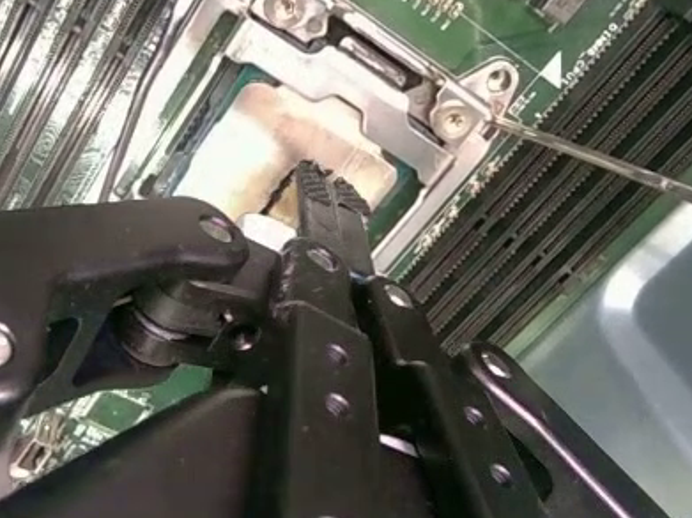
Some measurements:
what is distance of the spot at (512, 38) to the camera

16.0 centimeters

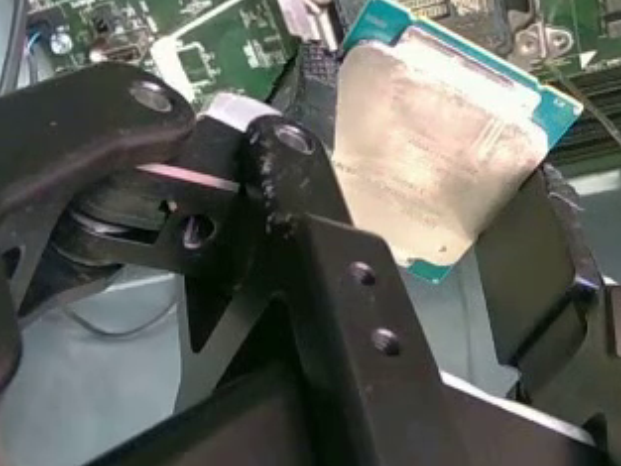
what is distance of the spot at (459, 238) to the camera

15.9 centimeters

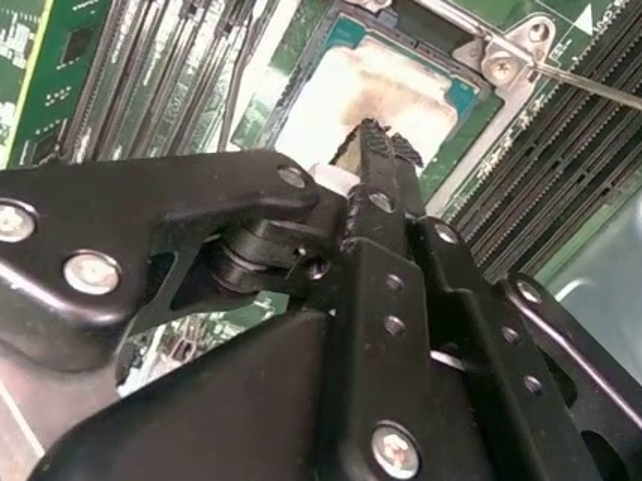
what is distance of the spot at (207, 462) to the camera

6.0 centimeters

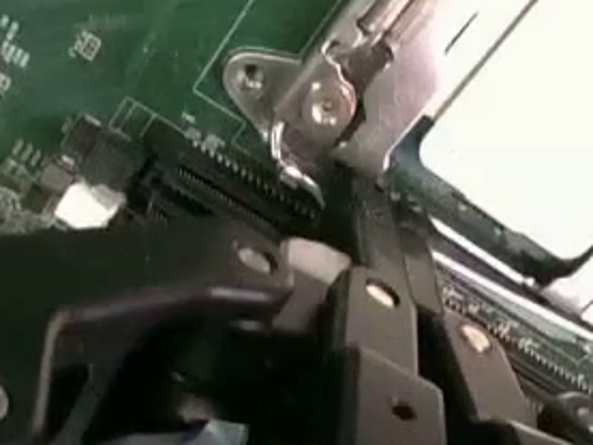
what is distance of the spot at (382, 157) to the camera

14.5 centimeters

